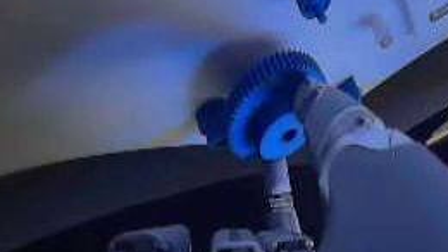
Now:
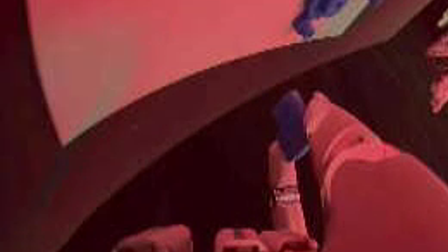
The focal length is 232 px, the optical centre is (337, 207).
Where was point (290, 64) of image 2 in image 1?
[225, 167]
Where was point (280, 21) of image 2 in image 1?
[166, 109]
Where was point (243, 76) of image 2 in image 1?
[135, 175]
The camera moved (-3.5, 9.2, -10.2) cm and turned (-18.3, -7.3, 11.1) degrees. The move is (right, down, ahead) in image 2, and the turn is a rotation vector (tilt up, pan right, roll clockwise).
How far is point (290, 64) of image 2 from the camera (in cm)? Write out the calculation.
Same point in image 1: (225, 167)
Lens distortion: too large to triangulate
Depth by eye ≈ 34.7 cm
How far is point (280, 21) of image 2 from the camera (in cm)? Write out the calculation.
Same point in image 1: (166, 109)
Lens distortion: too large to triangulate
Depth by eye ≈ 20.3 cm
